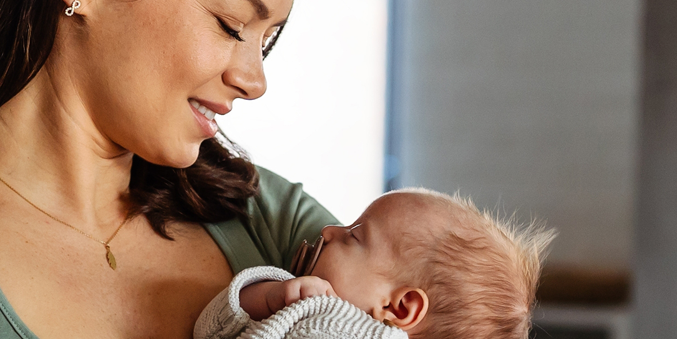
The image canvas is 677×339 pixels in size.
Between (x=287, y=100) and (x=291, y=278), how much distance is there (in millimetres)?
2638

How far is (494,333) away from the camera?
54.9 inches

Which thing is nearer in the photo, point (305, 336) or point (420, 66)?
point (305, 336)

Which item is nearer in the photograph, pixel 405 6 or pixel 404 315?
pixel 404 315

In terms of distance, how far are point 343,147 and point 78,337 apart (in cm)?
278

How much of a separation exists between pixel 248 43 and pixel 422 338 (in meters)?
0.38

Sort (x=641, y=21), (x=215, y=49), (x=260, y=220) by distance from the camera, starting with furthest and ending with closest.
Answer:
(x=641, y=21) → (x=260, y=220) → (x=215, y=49)

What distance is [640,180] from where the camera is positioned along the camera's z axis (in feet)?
11.7

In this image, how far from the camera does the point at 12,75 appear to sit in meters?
1.25

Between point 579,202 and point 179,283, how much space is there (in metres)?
2.73

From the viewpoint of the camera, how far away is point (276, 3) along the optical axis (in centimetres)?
128

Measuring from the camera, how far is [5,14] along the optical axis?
1.23 meters

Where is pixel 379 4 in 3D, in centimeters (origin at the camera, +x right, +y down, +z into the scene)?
(13, -52, 396)

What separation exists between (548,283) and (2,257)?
262 cm

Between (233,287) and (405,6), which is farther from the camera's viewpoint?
(405,6)

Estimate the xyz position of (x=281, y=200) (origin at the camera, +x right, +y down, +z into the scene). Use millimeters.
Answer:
(-70, 37, 1516)

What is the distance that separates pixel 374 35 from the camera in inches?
156

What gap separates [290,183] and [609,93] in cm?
251

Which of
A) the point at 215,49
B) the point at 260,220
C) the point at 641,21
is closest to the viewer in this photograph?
the point at 215,49

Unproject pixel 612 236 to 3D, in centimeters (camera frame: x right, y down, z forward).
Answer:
(83, 20, 393)

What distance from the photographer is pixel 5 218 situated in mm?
1248

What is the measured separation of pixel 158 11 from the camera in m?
1.23

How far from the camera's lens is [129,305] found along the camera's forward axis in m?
1.29
